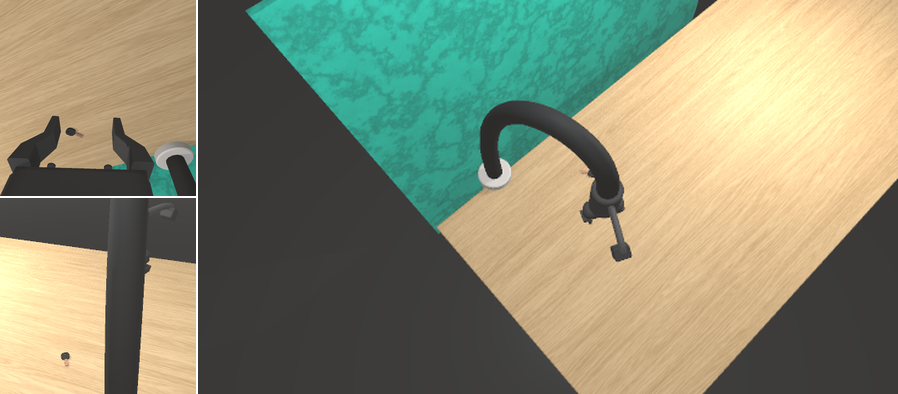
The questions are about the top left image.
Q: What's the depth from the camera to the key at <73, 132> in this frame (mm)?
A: 388 mm
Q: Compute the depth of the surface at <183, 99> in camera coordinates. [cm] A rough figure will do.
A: 34 cm
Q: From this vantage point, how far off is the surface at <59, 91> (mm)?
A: 330 mm
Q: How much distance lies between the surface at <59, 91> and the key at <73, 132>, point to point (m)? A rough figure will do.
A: 0.11 m
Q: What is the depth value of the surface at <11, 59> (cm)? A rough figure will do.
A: 29 cm
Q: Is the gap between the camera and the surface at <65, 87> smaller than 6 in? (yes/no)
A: no
